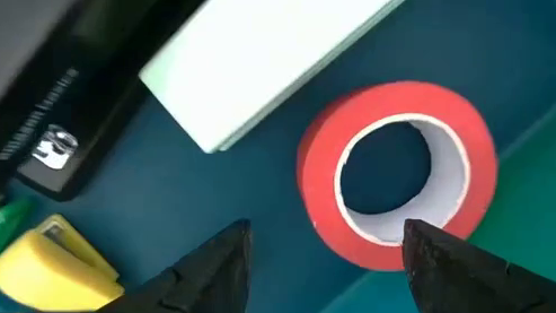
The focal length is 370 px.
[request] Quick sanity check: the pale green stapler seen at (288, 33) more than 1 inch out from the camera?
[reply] yes
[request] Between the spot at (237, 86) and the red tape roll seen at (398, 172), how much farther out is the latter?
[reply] 1.8 inches
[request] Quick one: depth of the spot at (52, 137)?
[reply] 4.3 inches
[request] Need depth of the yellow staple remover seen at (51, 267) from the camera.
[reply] 4.3 inches
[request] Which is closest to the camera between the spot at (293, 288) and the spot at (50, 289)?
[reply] the spot at (50, 289)
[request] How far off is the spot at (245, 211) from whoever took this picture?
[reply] 5.2 inches
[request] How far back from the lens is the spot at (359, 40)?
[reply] 4.7 inches
